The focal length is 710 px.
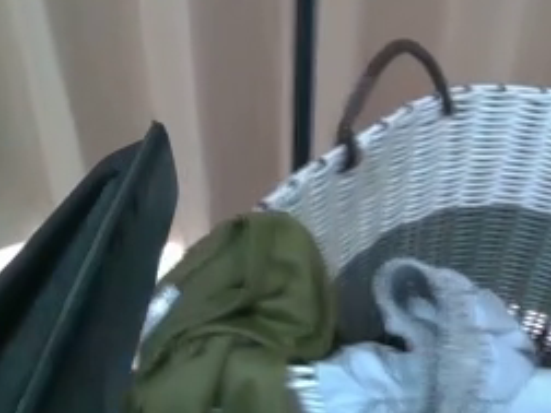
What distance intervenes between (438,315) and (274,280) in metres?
0.107

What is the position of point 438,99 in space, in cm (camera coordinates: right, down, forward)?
(16.4, -10.7, 69.8)

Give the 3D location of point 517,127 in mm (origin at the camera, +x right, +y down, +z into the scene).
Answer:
(256, -83, 727)

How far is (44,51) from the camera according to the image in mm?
930

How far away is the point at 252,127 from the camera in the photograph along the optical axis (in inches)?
37.74

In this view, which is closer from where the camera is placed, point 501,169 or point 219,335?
point 219,335

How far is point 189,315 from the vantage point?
1.488ft

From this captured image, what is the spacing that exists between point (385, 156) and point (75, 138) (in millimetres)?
502

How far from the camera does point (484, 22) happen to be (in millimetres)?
792

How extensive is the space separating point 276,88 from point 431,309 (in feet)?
1.818

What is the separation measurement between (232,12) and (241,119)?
14.9 centimetres

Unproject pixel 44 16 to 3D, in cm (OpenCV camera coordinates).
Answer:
(-27.2, -22.9, 90.3)

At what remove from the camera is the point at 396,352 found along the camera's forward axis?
402 mm

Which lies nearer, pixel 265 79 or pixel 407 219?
pixel 407 219

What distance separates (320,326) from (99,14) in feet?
1.857

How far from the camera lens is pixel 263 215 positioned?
468 mm

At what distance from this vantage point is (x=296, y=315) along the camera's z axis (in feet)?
1.474

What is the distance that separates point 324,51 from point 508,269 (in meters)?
0.339

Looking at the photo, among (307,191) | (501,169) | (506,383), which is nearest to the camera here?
(506,383)

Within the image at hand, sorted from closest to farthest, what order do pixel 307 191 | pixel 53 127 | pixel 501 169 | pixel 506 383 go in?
pixel 506 383 < pixel 307 191 < pixel 501 169 < pixel 53 127

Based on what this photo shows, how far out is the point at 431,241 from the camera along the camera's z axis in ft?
2.512

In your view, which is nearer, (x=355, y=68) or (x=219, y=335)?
(x=219, y=335)

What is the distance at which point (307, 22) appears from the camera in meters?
0.728
